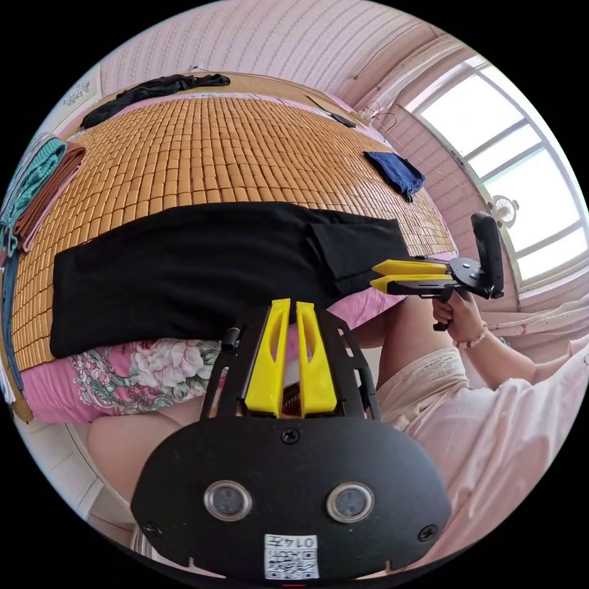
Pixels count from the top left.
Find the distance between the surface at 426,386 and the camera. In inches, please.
9.9 inches
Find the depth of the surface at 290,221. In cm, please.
30.2 centimetres
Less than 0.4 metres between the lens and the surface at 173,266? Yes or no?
yes
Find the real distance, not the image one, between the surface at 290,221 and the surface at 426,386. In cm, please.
41.0 centimetres
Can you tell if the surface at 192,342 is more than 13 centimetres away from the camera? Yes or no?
yes
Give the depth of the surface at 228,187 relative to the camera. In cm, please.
27.4 centimetres
